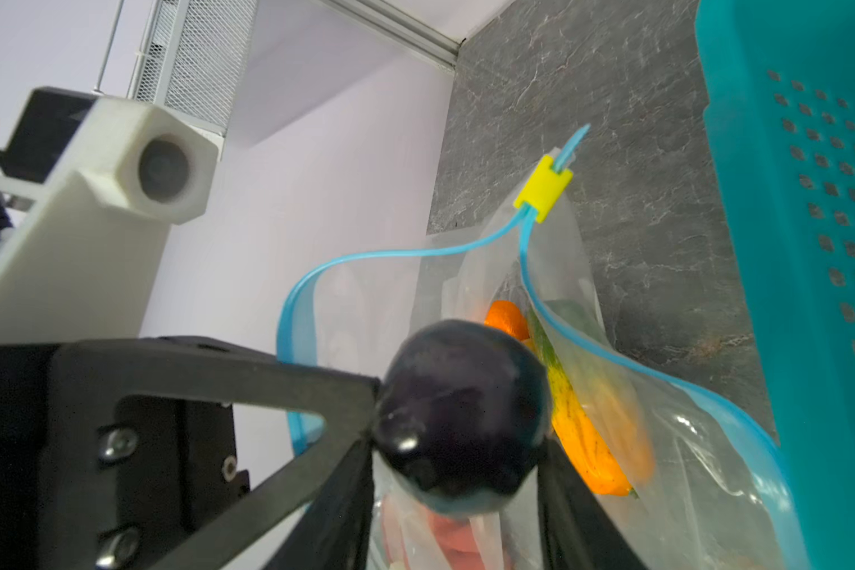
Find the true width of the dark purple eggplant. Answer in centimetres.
4
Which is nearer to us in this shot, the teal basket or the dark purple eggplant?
dark purple eggplant
